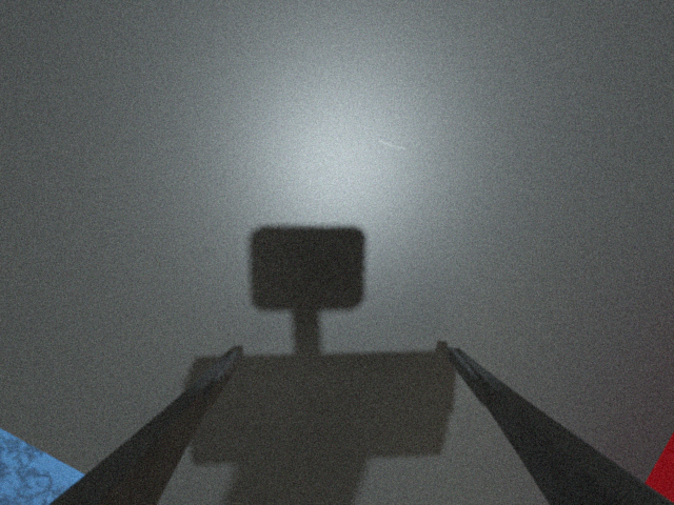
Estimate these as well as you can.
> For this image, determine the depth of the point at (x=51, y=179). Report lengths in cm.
Depth: 12.1 cm.
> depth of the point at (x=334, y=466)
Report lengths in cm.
15.1 cm from the camera.
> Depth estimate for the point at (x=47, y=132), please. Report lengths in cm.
11.7 cm.
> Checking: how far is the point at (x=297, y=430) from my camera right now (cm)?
Looks like 14.6 cm.
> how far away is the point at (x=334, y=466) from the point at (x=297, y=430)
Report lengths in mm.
About 32 mm.
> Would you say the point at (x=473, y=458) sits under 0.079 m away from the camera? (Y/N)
N
